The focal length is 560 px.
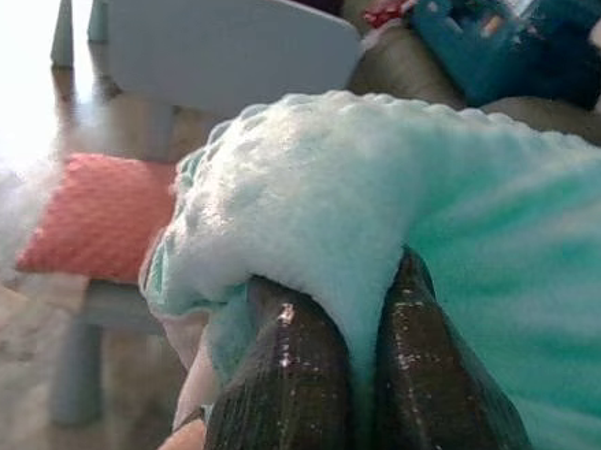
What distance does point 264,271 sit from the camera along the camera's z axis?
79mm

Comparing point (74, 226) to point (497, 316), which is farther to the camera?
point (74, 226)

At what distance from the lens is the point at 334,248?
0.077m

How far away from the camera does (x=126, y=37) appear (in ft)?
2.690

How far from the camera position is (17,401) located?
3.048ft

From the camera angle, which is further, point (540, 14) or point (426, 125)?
point (540, 14)

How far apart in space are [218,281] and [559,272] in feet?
0.238

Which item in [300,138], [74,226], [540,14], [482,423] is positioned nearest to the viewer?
[482,423]

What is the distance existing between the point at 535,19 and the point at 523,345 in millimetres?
1094

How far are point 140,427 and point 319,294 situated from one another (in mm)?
981

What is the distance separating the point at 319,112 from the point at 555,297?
0.204ft

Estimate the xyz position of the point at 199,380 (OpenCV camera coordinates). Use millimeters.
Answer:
(-19, 29, 103)

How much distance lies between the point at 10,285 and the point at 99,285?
444 millimetres

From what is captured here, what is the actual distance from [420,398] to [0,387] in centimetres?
105.5

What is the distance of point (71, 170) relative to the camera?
847mm

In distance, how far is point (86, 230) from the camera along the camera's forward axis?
2.483 feet

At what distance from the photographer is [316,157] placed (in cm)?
9.6

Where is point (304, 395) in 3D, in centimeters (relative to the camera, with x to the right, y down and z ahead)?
(0.0, 1.9, 6.0)

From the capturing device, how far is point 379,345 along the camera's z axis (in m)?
0.070

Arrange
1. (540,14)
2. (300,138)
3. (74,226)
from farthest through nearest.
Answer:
(540,14) > (74,226) > (300,138)

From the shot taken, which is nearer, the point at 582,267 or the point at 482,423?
the point at 482,423

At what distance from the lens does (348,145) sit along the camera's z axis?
0.326ft

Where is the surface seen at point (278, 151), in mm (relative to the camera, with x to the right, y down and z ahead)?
(-4, -14, 103)
